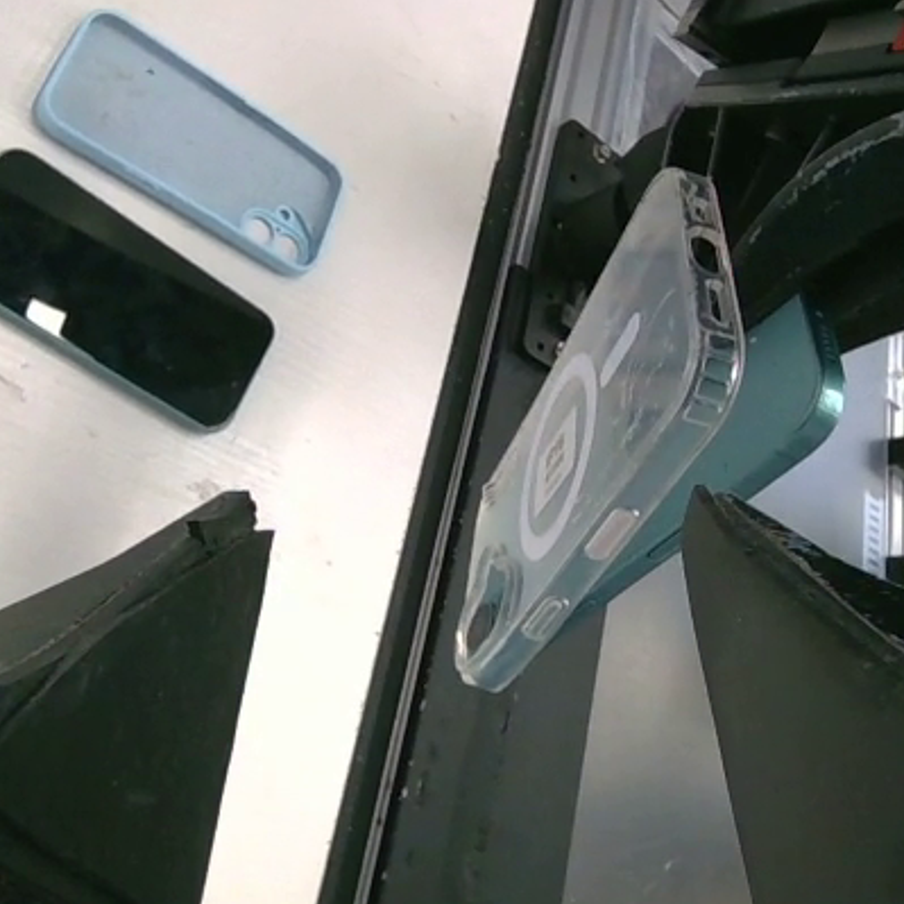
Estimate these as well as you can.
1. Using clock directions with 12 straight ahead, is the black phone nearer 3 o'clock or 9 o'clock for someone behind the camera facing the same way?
9 o'clock
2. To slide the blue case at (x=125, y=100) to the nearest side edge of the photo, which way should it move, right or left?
left
